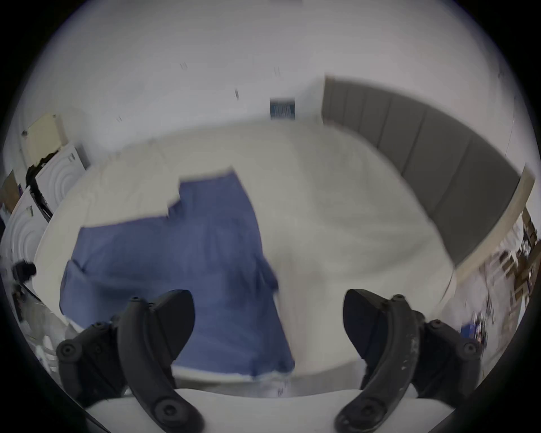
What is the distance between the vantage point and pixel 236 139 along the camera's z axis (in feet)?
2.208

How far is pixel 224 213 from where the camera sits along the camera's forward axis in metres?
0.364

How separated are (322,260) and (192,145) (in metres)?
0.733

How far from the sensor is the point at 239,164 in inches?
20.07

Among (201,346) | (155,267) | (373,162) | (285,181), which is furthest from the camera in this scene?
(373,162)

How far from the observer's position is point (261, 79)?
79.1 cm

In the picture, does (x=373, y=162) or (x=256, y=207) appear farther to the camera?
(x=373, y=162)

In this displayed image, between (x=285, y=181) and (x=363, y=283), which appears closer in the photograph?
(x=363, y=283)

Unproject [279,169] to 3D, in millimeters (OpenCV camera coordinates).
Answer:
(27, -147, 482)

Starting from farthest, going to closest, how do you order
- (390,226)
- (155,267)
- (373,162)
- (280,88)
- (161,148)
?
(280,88)
(161,148)
(373,162)
(390,226)
(155,267)

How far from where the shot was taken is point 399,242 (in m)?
0.292

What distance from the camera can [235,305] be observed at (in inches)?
9.47

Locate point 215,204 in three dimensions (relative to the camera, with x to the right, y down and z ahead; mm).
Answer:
(-138, -31, 382)

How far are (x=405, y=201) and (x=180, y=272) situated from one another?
0.598m

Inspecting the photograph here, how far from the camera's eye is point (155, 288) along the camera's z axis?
22.6cm

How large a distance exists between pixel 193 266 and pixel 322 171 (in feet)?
1.445

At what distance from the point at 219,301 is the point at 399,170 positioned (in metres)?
0.609

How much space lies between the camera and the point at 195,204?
0.382 m

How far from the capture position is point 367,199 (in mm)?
387

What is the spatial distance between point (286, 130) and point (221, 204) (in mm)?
587

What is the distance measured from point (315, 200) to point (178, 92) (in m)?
1.132

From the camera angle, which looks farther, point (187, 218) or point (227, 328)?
point (187, 218)

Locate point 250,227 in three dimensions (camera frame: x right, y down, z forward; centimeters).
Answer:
(-4.3, 2.3, 33.9)
